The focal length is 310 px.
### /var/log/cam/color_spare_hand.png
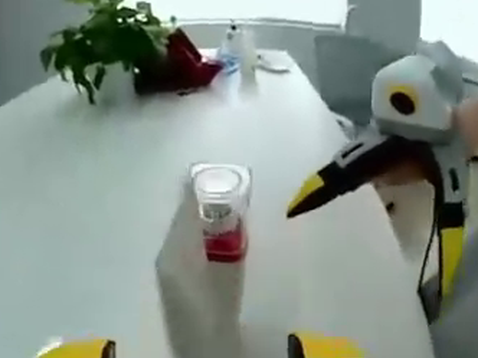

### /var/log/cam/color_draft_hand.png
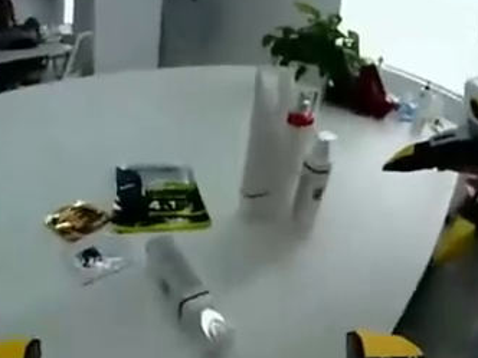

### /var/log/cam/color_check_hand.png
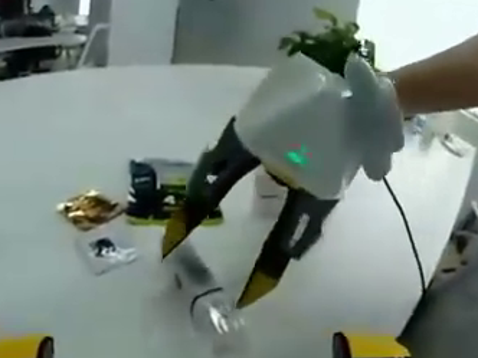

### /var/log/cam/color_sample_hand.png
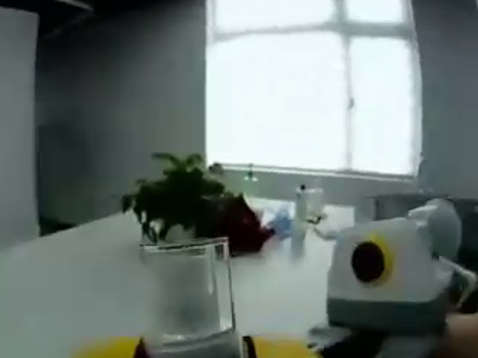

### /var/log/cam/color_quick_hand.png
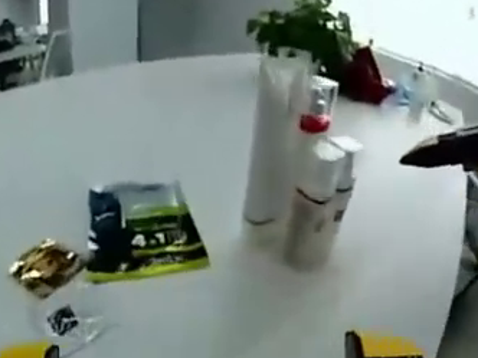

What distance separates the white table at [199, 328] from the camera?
It's about 22.4 centimeters away.
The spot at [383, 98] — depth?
Roughly 96.8 centimeters.
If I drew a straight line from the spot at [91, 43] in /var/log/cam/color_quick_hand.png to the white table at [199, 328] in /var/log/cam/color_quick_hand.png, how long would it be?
approx 288.8 centimeters
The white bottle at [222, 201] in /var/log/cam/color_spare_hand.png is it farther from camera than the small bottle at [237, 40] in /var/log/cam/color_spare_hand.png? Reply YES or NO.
NO
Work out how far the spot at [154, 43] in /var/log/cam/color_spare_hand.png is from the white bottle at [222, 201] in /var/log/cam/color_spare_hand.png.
Looks like 70.0 centimeters.
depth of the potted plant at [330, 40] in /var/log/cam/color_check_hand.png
Around 96.2 centimeters.
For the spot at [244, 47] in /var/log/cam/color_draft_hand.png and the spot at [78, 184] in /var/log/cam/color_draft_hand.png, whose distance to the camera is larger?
The spot at [244, 47] in /var/log/cam/color_draft_hand.png, I'd say.
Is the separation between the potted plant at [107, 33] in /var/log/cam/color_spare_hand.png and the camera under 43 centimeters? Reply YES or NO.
NO
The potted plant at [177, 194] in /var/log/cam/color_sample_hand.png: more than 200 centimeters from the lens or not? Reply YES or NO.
NO
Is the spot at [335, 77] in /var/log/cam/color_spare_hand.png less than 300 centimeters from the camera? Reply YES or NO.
YES
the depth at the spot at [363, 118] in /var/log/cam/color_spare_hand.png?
Looks like 159.4 centimeters.
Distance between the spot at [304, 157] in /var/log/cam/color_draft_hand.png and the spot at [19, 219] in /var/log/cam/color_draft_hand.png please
~36.6 centimeters
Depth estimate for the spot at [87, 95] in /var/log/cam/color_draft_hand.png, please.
The camera is 79.7 centimeters from the spot at [87, 95] in /var/log/cam/color_draft_hand.png.
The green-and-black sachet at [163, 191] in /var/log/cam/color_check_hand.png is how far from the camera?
The depth is 39.4 centimeters.
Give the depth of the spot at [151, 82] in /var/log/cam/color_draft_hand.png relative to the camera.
99.2 centimeters.
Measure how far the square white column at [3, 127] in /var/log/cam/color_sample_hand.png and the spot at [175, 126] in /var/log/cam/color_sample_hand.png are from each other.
165.4 centimeters or so.
